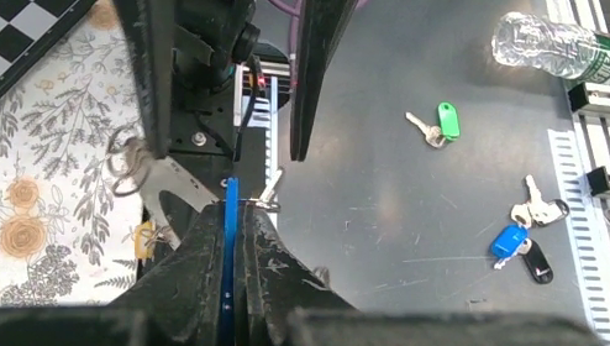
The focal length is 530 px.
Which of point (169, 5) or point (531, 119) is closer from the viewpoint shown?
point (169, 5)

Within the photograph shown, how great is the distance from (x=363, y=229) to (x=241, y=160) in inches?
5.75

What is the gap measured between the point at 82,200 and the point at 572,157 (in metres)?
0.565

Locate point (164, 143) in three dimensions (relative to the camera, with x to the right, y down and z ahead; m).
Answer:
(-0.049, -0.010, 0.180)

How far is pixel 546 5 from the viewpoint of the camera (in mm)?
755

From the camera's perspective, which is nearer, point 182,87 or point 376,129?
point 182,87

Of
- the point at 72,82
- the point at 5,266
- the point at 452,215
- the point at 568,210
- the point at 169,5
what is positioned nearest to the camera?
the point at 169,5

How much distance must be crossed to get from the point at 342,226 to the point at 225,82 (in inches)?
7.70

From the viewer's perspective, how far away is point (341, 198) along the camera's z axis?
0.571 meters

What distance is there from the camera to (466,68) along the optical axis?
0.677 meters

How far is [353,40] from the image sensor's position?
25.49 inches

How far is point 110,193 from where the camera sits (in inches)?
19.98

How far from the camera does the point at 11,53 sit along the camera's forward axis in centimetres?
50.7

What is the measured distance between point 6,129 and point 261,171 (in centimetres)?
26.1

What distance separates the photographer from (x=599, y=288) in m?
0.619

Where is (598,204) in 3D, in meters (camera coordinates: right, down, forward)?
(0.338, 0.036, 0.659)

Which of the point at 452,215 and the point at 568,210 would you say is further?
the point at 568,210

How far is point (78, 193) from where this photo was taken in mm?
499

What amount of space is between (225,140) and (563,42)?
0.419 m

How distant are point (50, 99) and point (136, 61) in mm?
421

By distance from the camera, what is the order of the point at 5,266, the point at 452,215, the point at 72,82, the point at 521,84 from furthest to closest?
the point at 521,84, the point at 452,215, the point at 72,82, the point at 5,266

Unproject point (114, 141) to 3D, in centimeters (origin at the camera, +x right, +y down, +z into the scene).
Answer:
(-19.5, -3.2, 52.4)

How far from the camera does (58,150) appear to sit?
1.665 feet
